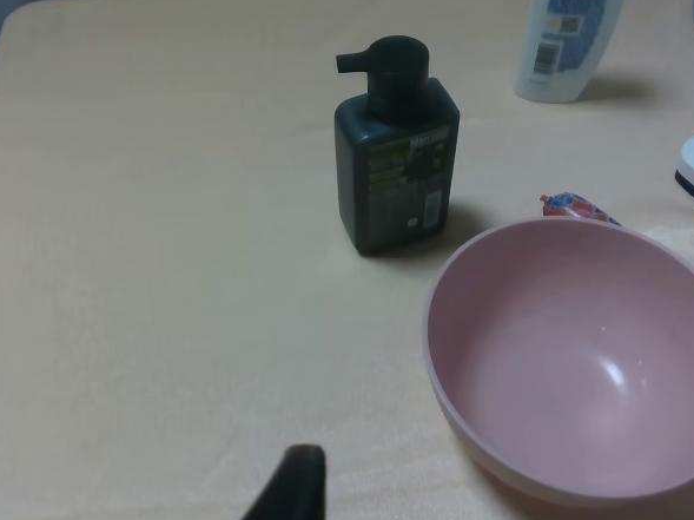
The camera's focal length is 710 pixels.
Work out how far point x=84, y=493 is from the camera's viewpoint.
~345 millimetres
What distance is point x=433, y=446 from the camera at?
~353 millimetres
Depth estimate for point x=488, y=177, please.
~474 millimetres
